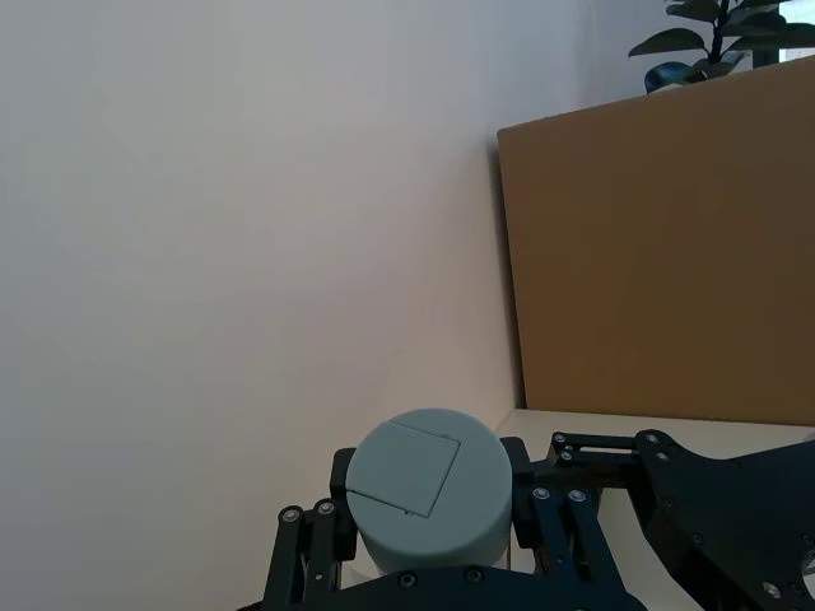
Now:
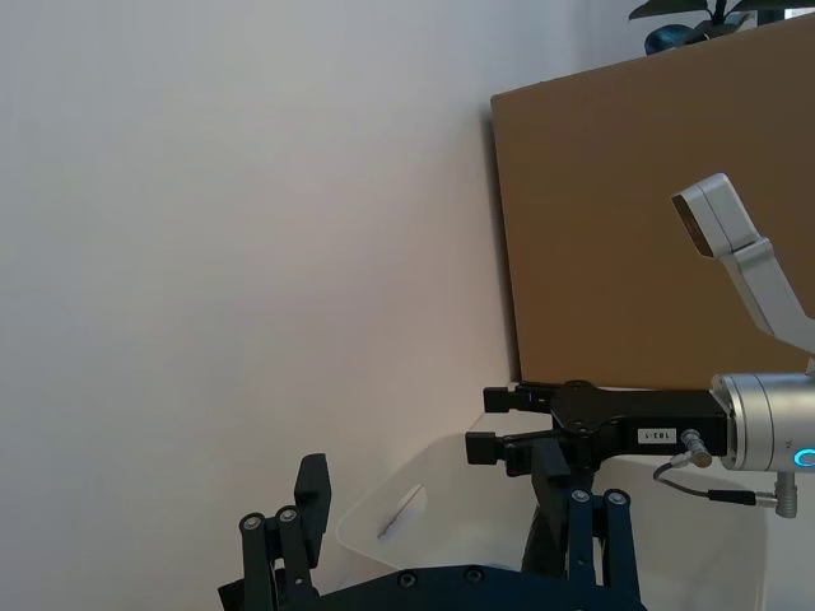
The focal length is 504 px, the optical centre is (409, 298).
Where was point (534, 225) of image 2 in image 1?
[539, 255]
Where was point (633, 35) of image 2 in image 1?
[633, 71]
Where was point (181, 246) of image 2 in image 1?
[206, 274]
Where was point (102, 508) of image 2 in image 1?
[124, 528]
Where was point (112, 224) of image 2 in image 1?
[144, 253]
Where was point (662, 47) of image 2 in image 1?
[661, 84]
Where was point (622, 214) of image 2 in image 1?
[625, 245]
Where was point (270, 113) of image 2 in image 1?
[291, 148]
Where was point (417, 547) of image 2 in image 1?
hidden
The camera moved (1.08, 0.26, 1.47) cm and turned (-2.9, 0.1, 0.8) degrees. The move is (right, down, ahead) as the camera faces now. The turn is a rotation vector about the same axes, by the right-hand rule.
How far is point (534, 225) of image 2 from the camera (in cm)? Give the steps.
Same point in image 1: (539, 255)
Lens distortion: small
Corrected for the turn = (539, 255) rotated by (2.9, -0.1, -0.8) degrees = (538, 227)
Disparity in x = 538 − 534 = 4 px, too small to triangulate
Estimated depth ≈ 87.3 cm
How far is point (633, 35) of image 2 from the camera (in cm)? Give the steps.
Same point in image 1: (633, 71)
Lens distortion: small
Corrected for the turn = (633, 71) rotated by (2.9, -0.1, -0.8) degrees = (634, 37)
Disparity in y = 37 − 35 = 2 px, too small to triangulate
Estimated depth ≈ 186.5 cm
